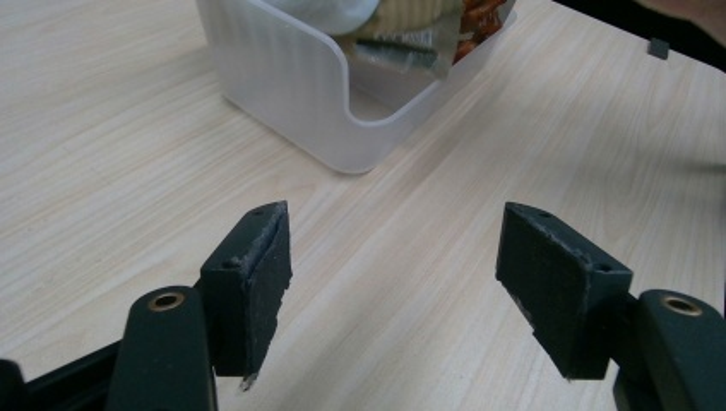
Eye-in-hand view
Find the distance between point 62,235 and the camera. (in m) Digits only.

0.185

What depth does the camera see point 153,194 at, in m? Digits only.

0.207

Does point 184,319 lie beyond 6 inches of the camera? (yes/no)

No

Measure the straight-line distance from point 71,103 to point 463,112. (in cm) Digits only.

27.6

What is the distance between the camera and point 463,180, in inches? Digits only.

9.8

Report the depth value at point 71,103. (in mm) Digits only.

240

